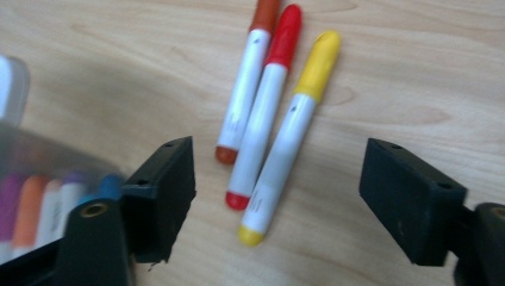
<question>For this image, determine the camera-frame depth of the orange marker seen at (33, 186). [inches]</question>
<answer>6.9 inches</answer>
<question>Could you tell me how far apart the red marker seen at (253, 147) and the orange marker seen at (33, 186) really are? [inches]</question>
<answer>6.1 inches</answer>
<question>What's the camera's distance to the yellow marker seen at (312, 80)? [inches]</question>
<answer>5.9 inches</answer>
